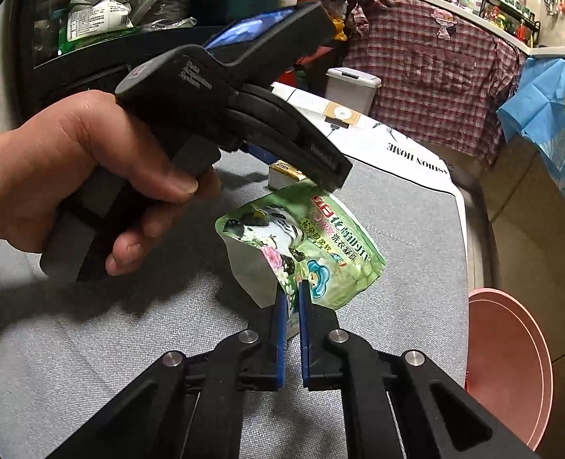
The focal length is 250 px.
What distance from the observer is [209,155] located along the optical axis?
0.127 m

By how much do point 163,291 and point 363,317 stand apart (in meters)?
0.139

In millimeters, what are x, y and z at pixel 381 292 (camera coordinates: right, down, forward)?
(74, 47, 168)

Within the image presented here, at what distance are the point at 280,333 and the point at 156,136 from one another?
9.6 cm

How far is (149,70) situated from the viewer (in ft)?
0.221

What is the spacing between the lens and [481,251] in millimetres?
689

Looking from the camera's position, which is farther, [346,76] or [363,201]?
[346,76]

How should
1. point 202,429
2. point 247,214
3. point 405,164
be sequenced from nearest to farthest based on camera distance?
point 202,429 → point 247,214 → point 405,164

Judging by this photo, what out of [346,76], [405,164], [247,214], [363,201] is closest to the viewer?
[247,214]

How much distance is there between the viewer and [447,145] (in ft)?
2.893

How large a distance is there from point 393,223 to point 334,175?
0.119 meters

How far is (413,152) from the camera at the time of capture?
1.127 feet

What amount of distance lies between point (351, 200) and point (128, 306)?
22.2cm

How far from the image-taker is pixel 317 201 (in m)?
0.147

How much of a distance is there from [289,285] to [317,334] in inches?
1.35

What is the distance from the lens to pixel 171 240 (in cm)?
18.3

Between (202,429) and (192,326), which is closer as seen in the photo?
(202,429)

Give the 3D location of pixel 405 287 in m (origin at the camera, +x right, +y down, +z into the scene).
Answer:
(0.095, 0.046, 0.171)

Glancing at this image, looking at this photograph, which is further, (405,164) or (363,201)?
(405,164)

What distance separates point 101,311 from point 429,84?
47.34 inches

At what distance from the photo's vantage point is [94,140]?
72 mm

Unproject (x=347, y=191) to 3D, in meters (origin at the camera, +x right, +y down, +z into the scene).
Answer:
(0.070, -0.041, 0.256)

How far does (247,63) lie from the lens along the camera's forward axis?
91 millimetres
